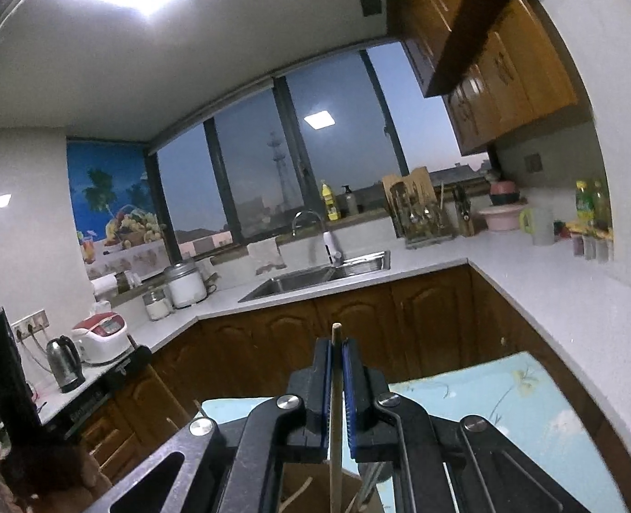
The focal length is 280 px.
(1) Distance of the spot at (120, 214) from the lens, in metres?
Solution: Looks like 1.784 metres.
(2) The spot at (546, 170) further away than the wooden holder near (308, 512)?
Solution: yes
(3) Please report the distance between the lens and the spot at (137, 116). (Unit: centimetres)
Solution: Roughly 164.9 centimetres.
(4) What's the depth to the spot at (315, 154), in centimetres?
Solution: Looks like 187.3 centimetres.
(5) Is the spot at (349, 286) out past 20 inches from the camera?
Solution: yes
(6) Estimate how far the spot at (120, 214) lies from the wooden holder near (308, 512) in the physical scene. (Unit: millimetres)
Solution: Roughly 2266 millimetres in a straight line.
